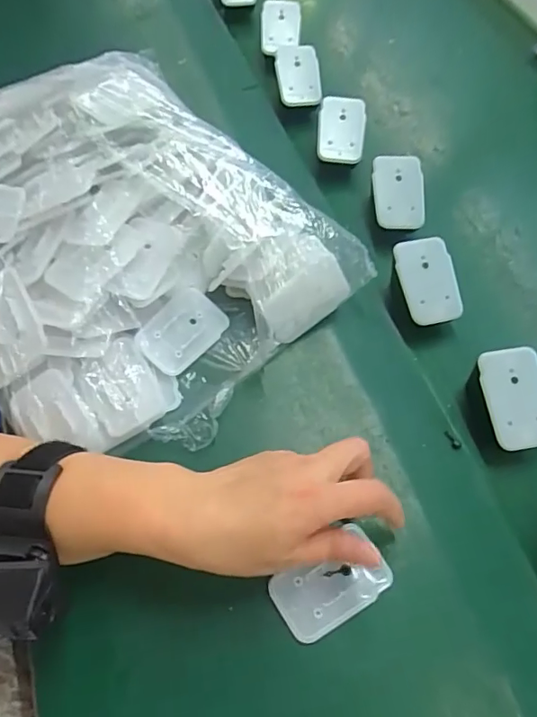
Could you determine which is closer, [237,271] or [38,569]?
[38,569]

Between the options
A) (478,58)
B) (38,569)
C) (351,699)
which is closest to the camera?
(38,569)

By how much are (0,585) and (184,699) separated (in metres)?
0.118

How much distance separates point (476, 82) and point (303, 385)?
0.702 metres

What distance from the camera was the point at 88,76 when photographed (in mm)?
417

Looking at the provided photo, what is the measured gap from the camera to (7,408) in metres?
0.340

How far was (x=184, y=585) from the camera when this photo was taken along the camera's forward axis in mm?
297

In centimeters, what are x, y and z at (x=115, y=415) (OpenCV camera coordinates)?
(-10.1, 3.8, 33.4)

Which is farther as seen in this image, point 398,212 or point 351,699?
point 398,212

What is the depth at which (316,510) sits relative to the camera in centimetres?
26.3

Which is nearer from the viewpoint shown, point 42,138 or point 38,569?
point 38,569

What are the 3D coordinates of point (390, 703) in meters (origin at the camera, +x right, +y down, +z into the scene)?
(0.068, 0.192, 0.270)

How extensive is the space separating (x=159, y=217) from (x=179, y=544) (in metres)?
0.234

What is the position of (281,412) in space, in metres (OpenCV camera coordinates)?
(0.009, 0.039, 0.362)

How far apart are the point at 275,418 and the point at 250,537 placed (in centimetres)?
11.7

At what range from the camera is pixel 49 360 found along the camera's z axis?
0.351 meters

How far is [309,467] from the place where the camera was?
279 mm

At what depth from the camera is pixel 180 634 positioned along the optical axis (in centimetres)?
28.5

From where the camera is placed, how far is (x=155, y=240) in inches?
14.89

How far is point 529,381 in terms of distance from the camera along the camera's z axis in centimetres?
34.2

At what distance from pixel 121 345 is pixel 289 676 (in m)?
0.233

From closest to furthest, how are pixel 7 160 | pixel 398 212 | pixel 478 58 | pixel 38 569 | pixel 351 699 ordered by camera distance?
pixel 38 569
pixel 351 699
pixel 7 160
pixel 398 212
pixel 478 58

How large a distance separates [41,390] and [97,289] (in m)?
0.077
